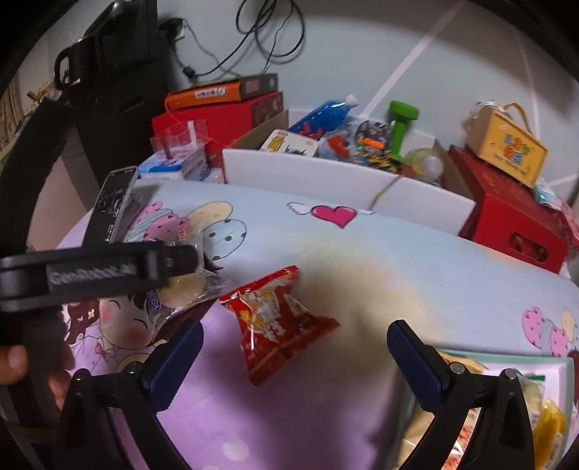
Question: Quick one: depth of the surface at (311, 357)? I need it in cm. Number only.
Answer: 16.3

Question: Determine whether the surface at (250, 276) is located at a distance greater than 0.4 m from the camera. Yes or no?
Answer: no

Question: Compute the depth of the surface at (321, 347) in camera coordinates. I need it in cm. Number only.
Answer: 16.8

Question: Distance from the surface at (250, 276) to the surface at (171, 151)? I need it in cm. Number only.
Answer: 36.8

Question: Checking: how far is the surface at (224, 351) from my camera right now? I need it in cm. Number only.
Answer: 16.4

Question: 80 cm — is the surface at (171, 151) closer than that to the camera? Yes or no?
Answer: yes

